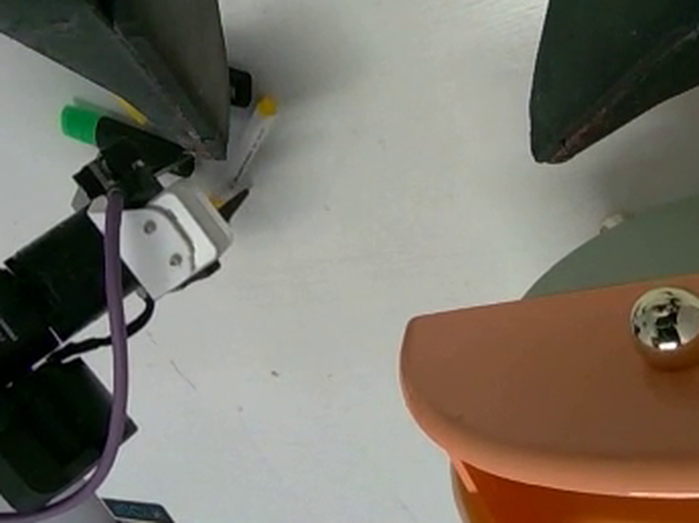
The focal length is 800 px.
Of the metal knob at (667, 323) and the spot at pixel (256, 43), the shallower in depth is the metal knob at (667, 323).
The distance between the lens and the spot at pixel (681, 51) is 8.9 centimetres.
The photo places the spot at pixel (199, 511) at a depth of 86.0 centimetres.
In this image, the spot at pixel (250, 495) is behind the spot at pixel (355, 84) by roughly 32.8 centimetres.
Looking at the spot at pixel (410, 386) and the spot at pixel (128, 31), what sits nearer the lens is the spot at pixel (128, 31).
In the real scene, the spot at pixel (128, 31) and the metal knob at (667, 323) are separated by 17.2 centimetres, point to point.
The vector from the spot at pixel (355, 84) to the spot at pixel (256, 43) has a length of 6.8 centimetres.
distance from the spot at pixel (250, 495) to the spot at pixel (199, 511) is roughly 9.9 centimetres
